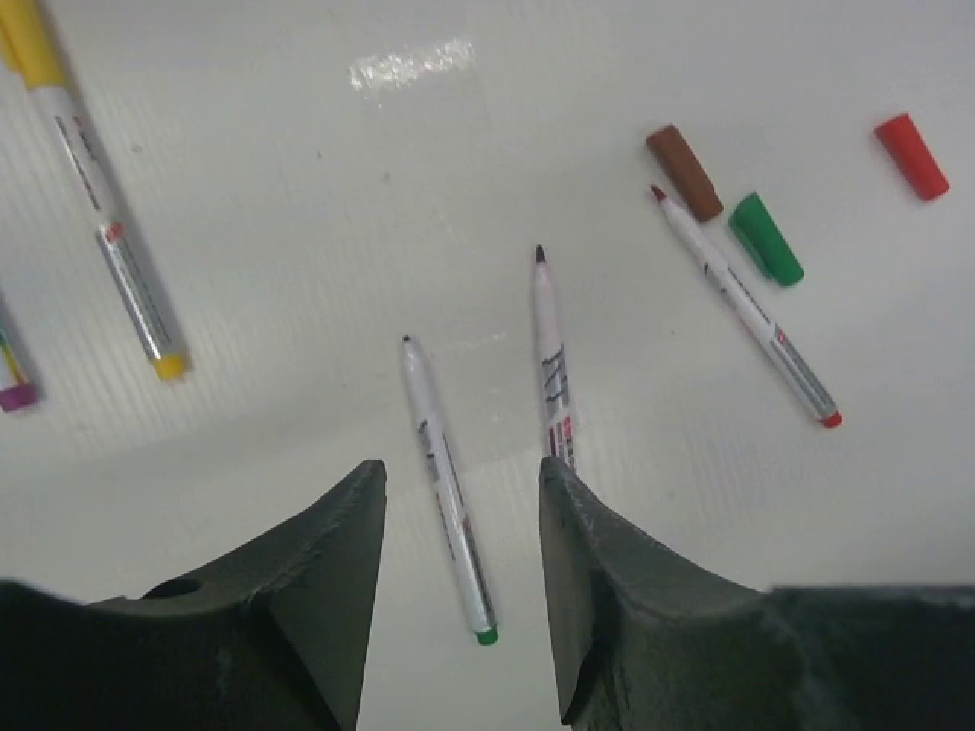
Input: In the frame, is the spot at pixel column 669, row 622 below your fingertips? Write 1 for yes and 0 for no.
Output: 1
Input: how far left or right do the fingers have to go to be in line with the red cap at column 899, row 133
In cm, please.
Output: right by 18.1 cm
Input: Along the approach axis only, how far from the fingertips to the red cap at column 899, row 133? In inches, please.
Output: 6.3 in
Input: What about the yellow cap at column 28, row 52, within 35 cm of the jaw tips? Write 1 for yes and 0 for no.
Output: 1
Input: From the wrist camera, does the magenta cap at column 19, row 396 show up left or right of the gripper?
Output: left
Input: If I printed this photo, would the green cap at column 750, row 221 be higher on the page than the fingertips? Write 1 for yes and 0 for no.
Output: 1
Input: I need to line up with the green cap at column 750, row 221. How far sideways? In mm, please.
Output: right by 113 mm
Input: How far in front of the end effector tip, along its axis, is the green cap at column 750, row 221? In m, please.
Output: 0.125 m
